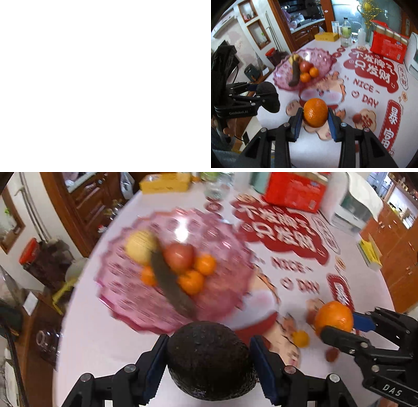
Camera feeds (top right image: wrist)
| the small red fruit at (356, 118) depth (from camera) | 19.9 centimetres |
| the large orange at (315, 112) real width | 3.6 centimetres |
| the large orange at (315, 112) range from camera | 10.1 centimetres |
